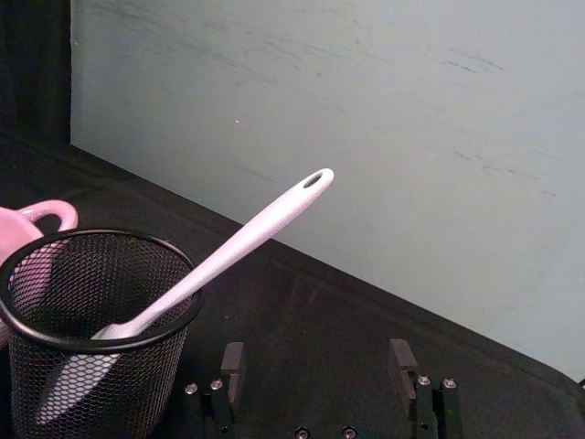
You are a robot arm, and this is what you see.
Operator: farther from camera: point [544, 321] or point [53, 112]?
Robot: point [53, 112]
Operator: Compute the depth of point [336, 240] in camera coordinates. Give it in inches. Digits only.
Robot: 30.0
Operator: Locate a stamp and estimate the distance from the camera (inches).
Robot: can't see any stamp
